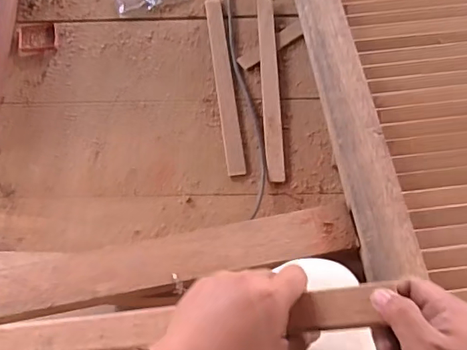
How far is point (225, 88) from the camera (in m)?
0.886
